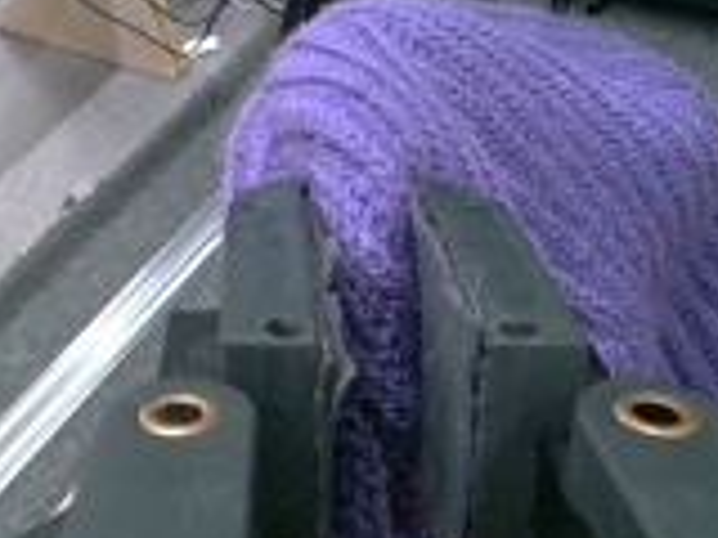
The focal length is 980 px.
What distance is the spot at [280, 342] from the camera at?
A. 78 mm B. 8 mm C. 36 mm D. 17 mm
A. 78 mm
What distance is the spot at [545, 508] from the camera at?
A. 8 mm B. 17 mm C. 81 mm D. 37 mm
C. 81 mm
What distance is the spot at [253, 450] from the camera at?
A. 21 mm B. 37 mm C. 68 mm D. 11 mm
C. 68 mm
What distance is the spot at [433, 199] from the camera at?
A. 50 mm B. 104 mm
B. 104 mm
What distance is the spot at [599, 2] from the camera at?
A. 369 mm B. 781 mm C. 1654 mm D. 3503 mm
C. 1654 mm
